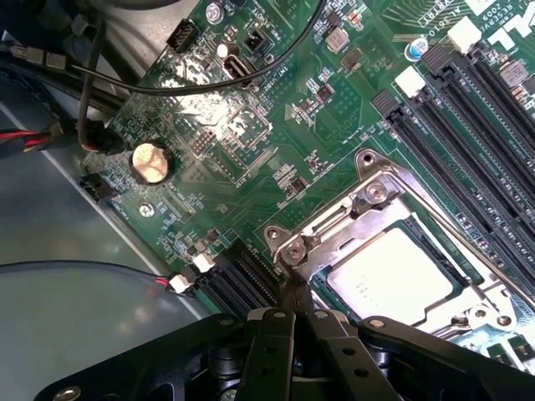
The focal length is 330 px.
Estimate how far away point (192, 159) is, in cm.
16.3
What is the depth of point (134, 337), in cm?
14.9
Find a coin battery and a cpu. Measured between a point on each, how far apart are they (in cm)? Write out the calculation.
Coin battery: at (150, 161), depth ≈ 16.3 cm
Cpu: at (402, 271), depth ≈ 14.4 cm
Gap across the image ≈ 12.8 cm
Depth gap = 16.3 - 14.4 = 1.9 cm
Straight-line distance = √(gap across the image² + depth gap²) = √(12.8² + 1.9²) = 12.9 cm
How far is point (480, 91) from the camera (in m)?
0.119
